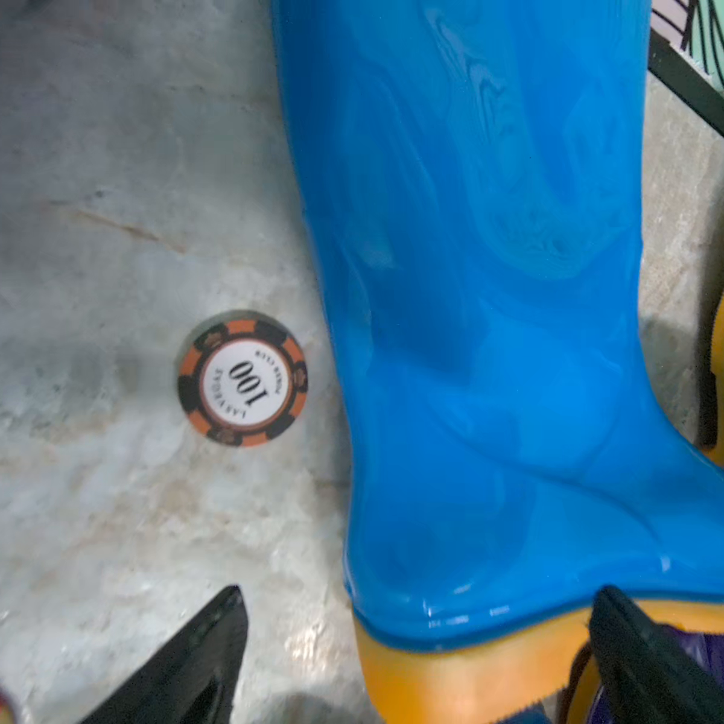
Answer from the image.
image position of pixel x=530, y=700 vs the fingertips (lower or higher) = lower
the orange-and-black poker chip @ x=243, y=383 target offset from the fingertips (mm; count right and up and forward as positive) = (-59, 23, 57)
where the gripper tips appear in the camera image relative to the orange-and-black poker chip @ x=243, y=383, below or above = below
